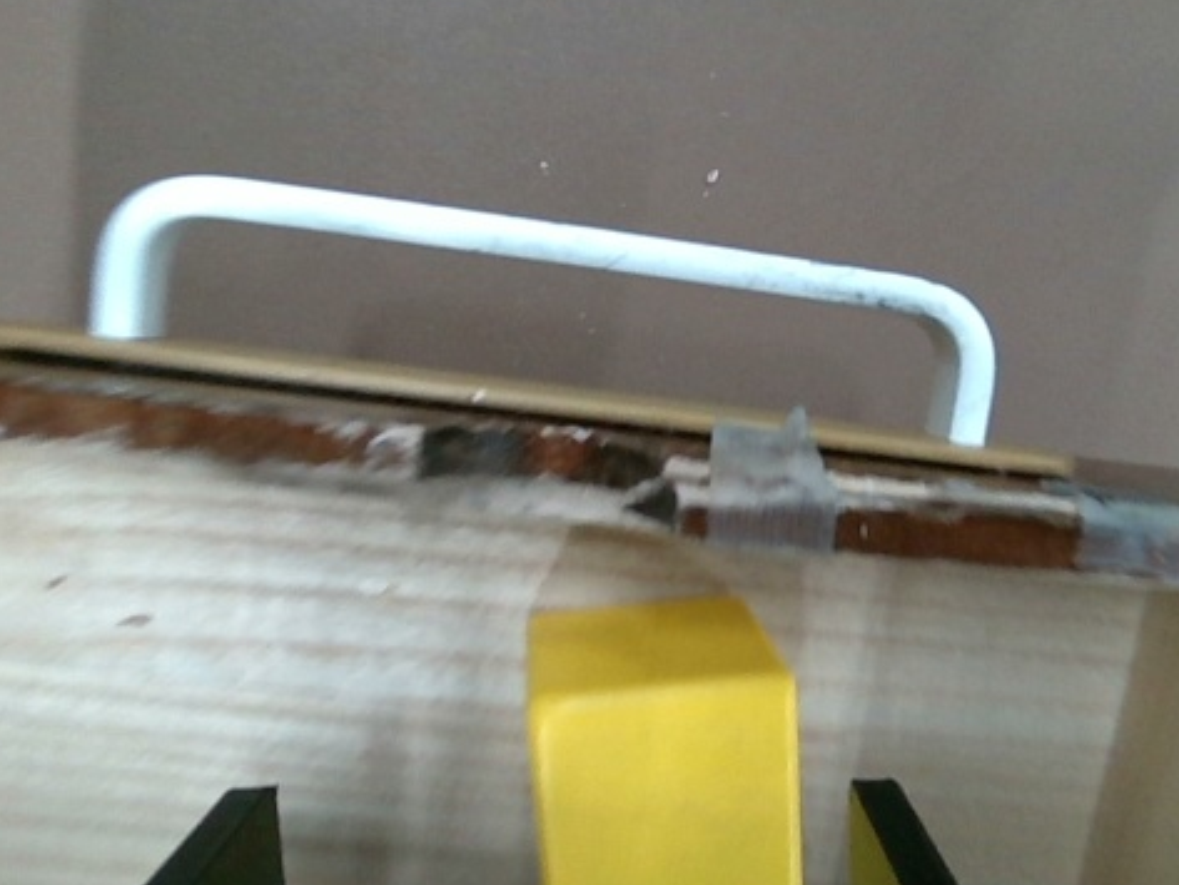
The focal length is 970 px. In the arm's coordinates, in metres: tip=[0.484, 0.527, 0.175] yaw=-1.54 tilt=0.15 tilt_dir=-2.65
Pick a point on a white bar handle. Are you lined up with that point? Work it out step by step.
White bar handle: at (135, 253)
Where the gripper would land: (567, 801)
Error right in the image: about -0.072 m
Error up in the image: about 0.091 m
Image right, in the arm's axes = (cos(yaw), sin(yaw)) = (cos(-1.54), sin(-1.54)) = (0.031, -1.000)
Image up, in the arm's axes = (-sin(yaw), cos(yaw)) = (1.000, 0.031)
Move = error right * image right + error up * image up = -0.072 * (0.031, -1.000) + 0.091 * (1.000, 0.031) = (0.089, 0.075) m
Goal = tip + move = (0.484, 0.527) + (0.089, 0.075) = (0.573, 0.602) m
Length of the move = sqrt(0.089^2 + 0.075^2) = 0.116 m
Lined up (within 0.02 m)? 0.116 >= 0.02, so no
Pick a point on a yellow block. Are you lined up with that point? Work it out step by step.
Yellow block: at (661, 706)
Where the gripper would land: (567, 801)
Error right in the image: about 0.016 m
Error up in the image: about 0.015 m
Image right, in the arm's axes = (cos(yaw), sin(yaw)) = (cos(-1.54), sin(-1.54)) = (0.031, -1.000)
Image up, in the arm's axes = (-sin(yaw), cos(yaw)) = (1.000, 0.031)
Move = error right * image right + error up * image up = 0.016 * (0.031, -1.000) + 0.015 * (1.000, 0.031) = (0.015, -0.016) m
Goal = tip + move = (0.484, 0.527) + (0.015, -0.016) = (0.499, 0.511) m
Length of the move = sqrt(0.015^2 + (-0.016)^2) = 0.022 m
Lined up (within 0.02 m)? 0.022 >= 0.02, so no
